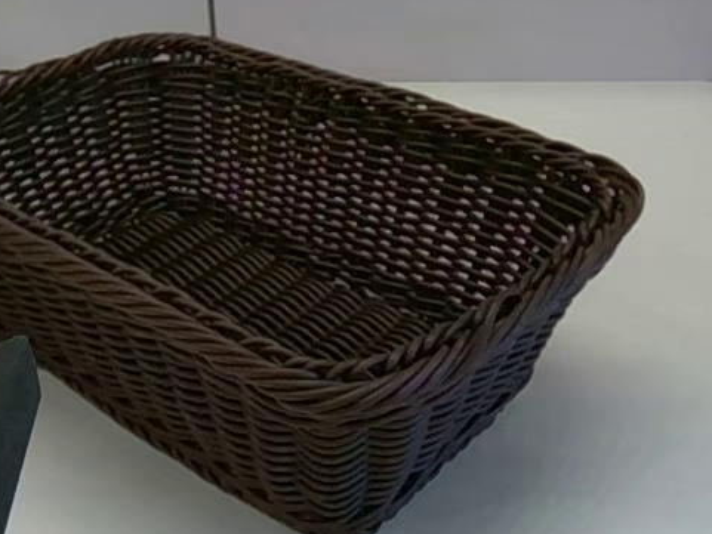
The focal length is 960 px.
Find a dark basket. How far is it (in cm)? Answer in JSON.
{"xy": [280, 249], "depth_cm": 51.1}
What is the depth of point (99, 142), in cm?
51.3
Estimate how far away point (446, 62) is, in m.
0.69
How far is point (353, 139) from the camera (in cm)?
45.8
